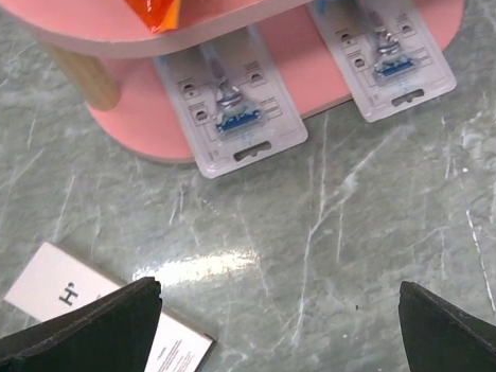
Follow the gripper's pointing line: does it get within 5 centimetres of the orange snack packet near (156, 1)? no
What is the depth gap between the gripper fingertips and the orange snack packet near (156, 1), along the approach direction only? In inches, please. roughly 4.8 inches
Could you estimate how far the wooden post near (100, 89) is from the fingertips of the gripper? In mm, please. roughly 289 millimetres
